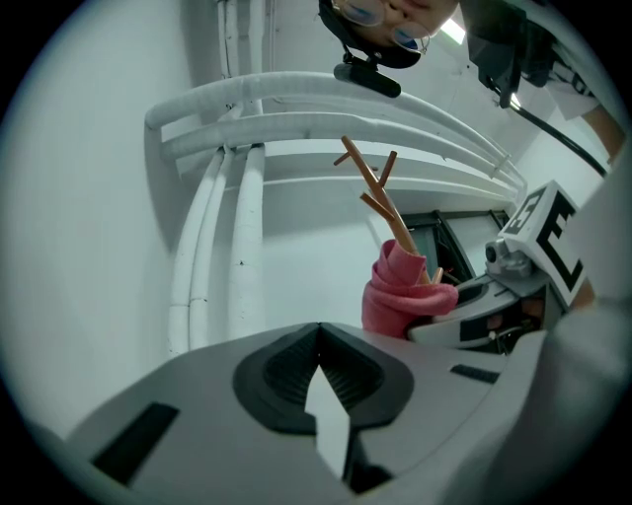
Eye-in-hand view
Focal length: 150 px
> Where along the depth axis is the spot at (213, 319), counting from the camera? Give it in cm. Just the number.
43.6
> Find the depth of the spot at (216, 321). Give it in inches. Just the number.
17.1
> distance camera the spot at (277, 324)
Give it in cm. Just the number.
47.2
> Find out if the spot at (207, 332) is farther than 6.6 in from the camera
yes
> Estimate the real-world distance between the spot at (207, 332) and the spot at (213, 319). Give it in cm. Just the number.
22.1
